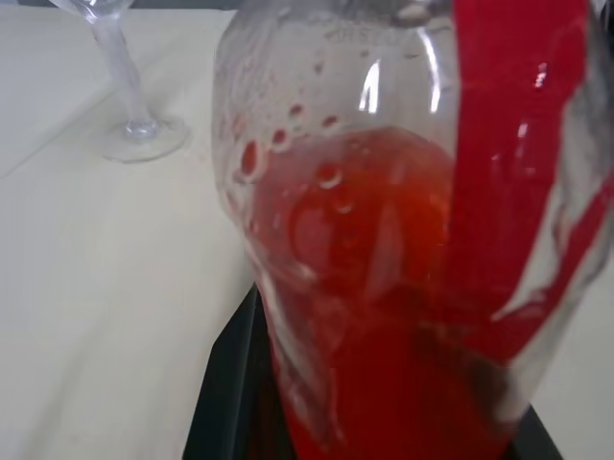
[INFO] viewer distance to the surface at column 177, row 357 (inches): 6.4
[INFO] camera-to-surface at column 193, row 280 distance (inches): 7.5
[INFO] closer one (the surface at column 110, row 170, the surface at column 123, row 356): surface at column 123, row 356
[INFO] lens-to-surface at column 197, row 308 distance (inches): 7.1
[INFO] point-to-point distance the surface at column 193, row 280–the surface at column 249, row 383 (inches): 5.4
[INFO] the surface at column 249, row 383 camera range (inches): 2.4
